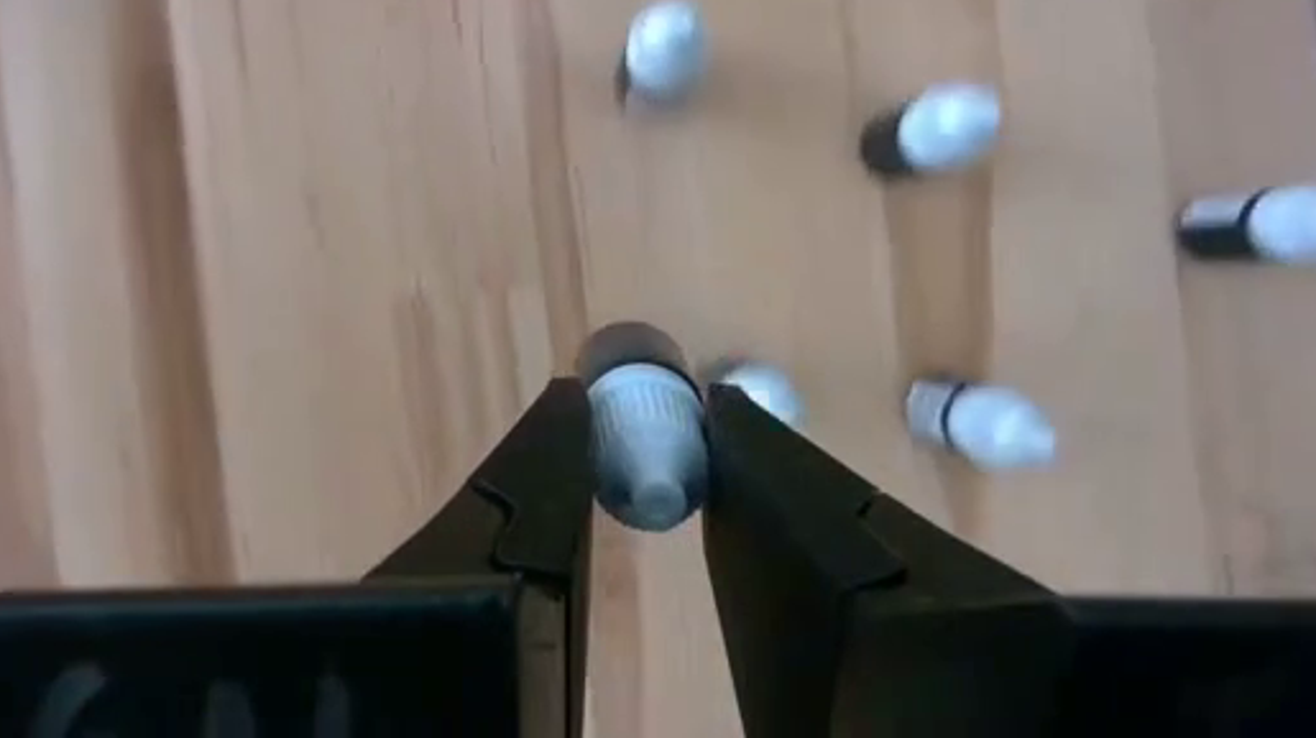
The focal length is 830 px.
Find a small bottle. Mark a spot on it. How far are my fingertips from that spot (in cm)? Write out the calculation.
Where the fingertips would meet: at (668, 429), depth ≈ 11.0 cm
Small bottle: at (1304, 225), depth ≈ 19.8 cm
Forward = object depth - fingertip depth = 19.8 - 11.0 = 8.8 cm
Right of the fingertips ≈ 16.3 cm
Down from the fingertips ≈ -3.3 cm
Straight-line distance = √(forward² + right² + down²) = √(8.8² + 16.3² + (-3.3)²) = 18.8 cm
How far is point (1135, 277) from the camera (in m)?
0.236
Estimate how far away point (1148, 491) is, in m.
0.236
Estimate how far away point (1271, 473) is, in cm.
23.9
